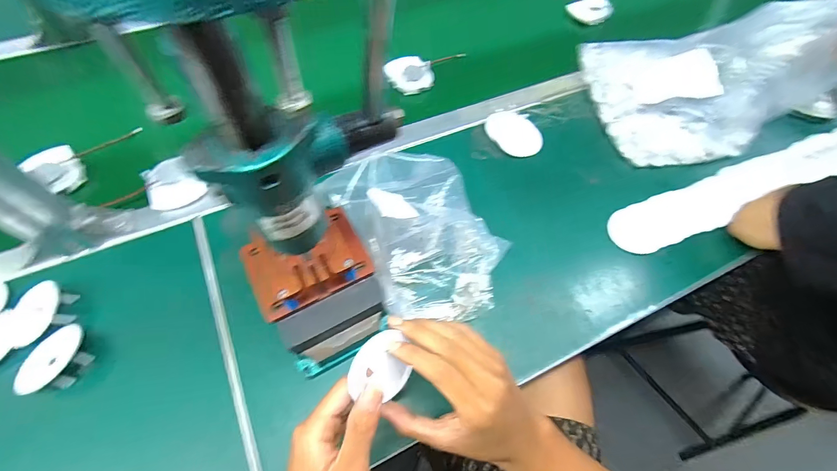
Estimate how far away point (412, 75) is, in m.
0.581
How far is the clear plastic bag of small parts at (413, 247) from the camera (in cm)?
42.7
